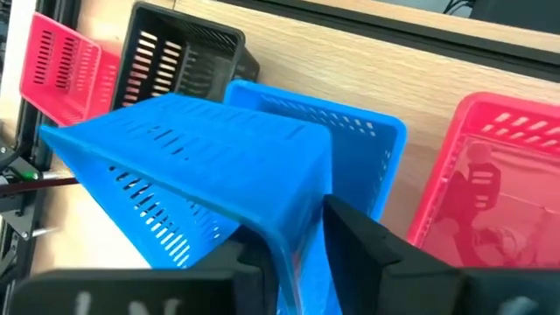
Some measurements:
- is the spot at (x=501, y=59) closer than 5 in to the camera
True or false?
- false
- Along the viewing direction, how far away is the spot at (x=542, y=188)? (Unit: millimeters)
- Estimated at 163 mm.
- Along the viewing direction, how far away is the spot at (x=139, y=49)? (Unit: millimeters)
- It's 235 mm away.
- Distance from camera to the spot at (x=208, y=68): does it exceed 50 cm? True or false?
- false
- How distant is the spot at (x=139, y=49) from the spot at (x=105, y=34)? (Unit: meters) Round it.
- About 0.22 m apart.
